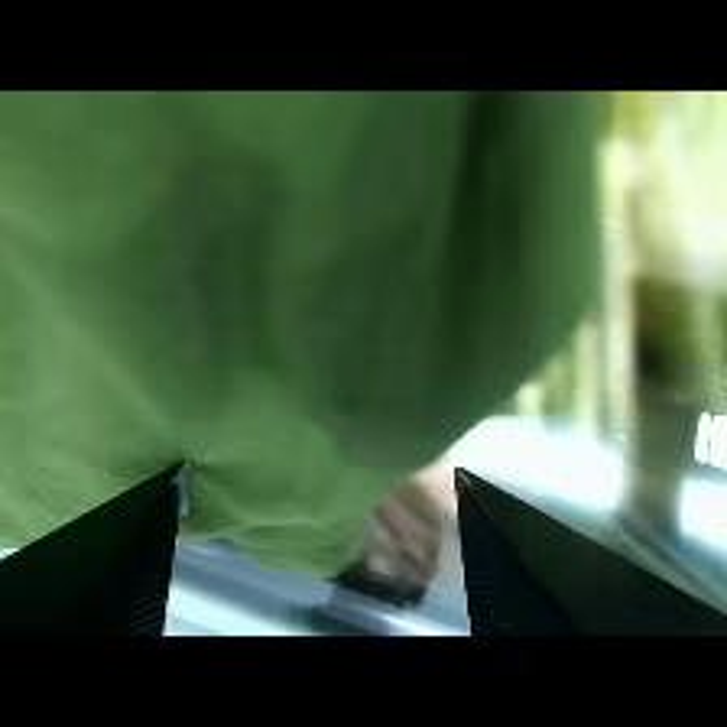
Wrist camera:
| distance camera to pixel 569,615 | 7.2 cm |
